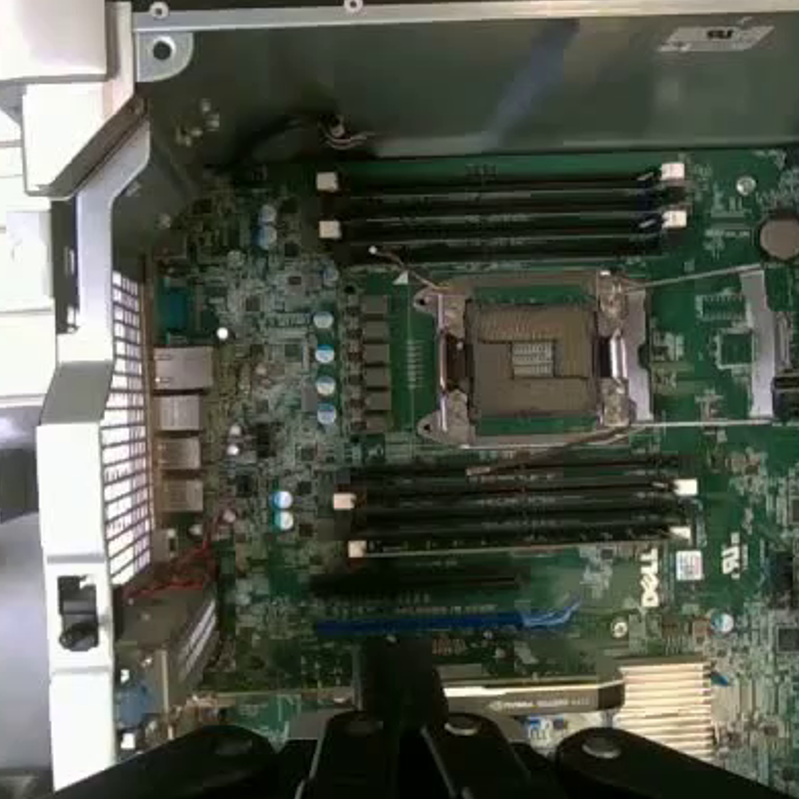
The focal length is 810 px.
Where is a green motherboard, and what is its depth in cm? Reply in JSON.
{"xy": [668, 537], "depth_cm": 34.4}
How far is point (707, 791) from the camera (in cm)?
9.1
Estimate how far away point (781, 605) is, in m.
0.364
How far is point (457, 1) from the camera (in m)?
0.208
